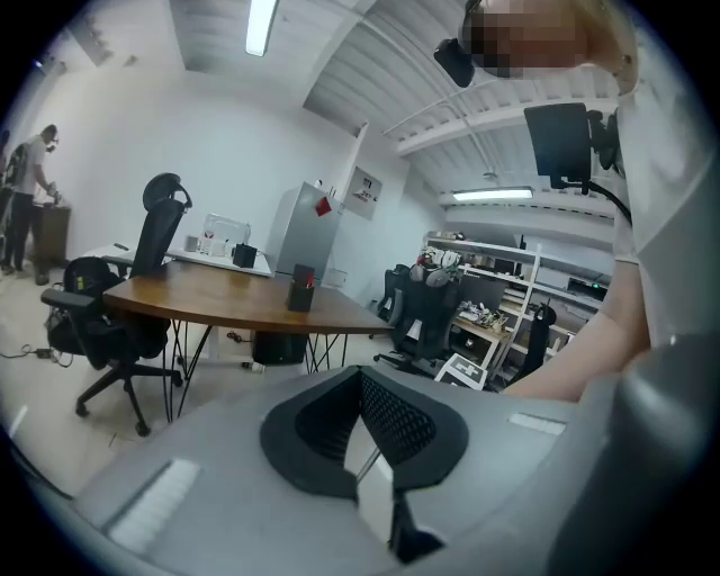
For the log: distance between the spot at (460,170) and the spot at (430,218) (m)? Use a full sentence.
The vector from the spot at (460,170) to the spot at (430,218) has a length of 1.12 m.
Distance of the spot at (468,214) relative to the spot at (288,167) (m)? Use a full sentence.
The estimated distance from the spot at (468,214) to the spot at (288,167) is 3.47 m.
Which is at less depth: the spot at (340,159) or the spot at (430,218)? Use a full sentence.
When the spot at (340,159) and the spot at (430,218) are compared by distance to the camera, the closer is the spot at (340,159).
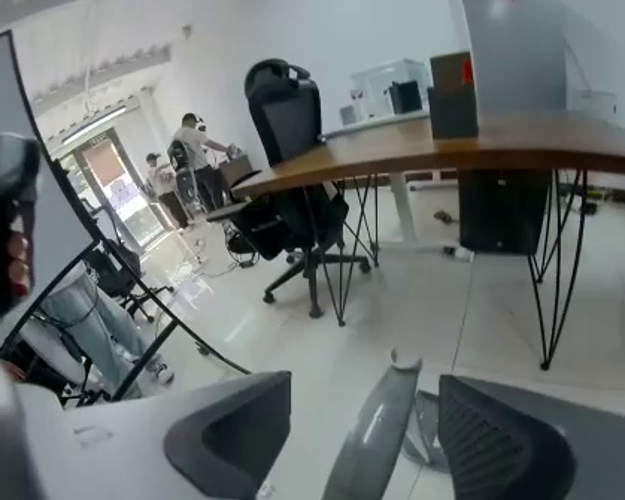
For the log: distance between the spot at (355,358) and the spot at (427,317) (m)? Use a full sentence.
The vector from the spot at (355,358) to the spot at (427,317) has a length of 0.36 m.
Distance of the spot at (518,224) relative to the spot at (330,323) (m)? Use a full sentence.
The estimated distance from the spot at (518,224) to the spot at (330,323) is 1.07 m.
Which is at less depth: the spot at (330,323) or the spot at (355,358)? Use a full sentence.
When the spot at (330,323) and the spot at (355,358) are compared by distance to the camera, the closer is the spot at (355,358).
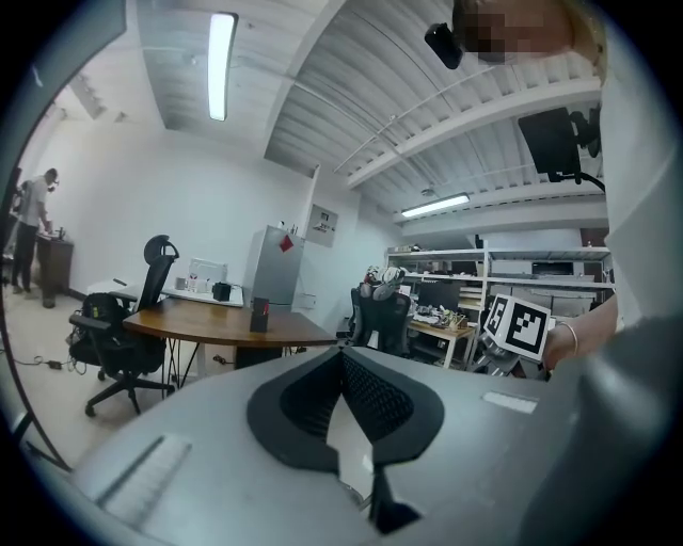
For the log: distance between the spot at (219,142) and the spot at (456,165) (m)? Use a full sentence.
The vector from the spot at (219,142) to the spot at (456,165) has a length of 3.54 m.
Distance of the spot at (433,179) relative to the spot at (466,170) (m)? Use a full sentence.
The estimated distance from the spot at (433,179) to the spot at (466,170) is 0.57 m.
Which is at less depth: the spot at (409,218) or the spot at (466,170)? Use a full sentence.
When the spot at (409,218) and the spot at (466,170) are compared by distance to the camera, the closer is the spot at (466,170).
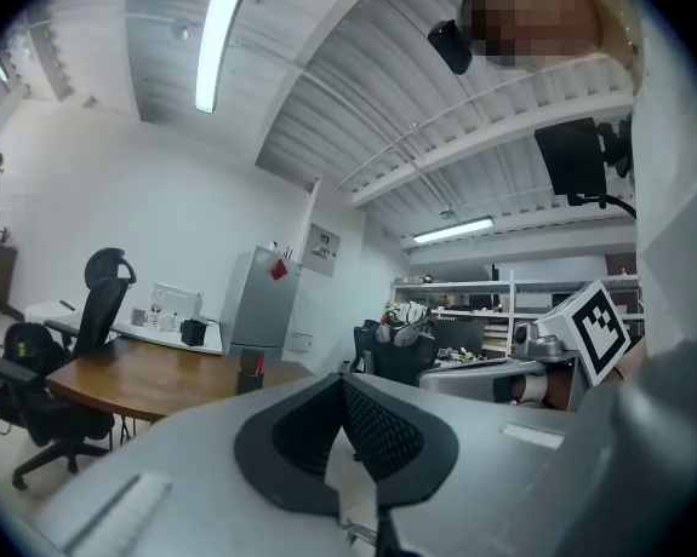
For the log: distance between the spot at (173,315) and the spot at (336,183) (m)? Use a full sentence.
The vector from the spot at (173,315) to the spot at (336,183) has a length of 2.63 m.
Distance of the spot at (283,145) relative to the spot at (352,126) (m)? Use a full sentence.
The estimated distance from the spot at (283,145) to the spot at (352,126) is 0.94 m.
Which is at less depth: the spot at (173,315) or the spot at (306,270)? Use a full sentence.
When the spot at (173,315) and the spot at (306,270) are compared by distance to the camera, the closer is the spot at (173,315).
